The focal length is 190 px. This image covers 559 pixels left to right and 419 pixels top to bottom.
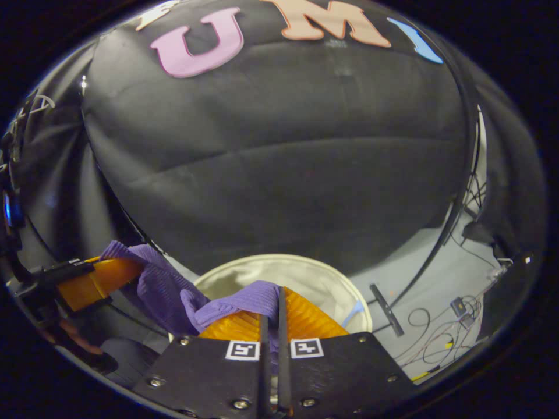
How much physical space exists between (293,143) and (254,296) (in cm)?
42.4

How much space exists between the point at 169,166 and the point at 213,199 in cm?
18.1

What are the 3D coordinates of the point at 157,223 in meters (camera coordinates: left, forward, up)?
(0.451, 0.584, -0.058)

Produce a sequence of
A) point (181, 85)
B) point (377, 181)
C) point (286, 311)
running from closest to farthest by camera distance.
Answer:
point (286, 311) → point (181, 85) → point (377, 181)

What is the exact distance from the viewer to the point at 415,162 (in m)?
0.458

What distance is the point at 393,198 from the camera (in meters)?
0.537

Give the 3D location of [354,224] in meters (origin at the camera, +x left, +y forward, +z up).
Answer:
(-0.260, 0.604, -0.056)

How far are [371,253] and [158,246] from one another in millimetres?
918

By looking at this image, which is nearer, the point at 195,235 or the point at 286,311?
the point at 286,311

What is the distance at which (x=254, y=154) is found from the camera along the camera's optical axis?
0.463 meters

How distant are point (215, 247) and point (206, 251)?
5.6 cm

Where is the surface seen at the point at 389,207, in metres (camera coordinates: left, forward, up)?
(-0.378, 0.560, 0.010)

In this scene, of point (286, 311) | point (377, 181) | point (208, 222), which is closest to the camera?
point (286, 311)

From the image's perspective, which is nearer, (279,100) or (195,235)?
(279,100)

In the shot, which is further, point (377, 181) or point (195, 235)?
point (195, 235)

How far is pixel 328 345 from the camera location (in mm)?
61

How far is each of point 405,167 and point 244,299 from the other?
592mm

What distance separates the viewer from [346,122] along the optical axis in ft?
1.338

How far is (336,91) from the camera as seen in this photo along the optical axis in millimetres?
360

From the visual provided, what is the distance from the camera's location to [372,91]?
1.134 feet

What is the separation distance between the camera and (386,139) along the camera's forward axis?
425 millimetres

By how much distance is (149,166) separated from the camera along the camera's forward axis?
459 millimetres

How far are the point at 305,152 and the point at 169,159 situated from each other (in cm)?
38.5
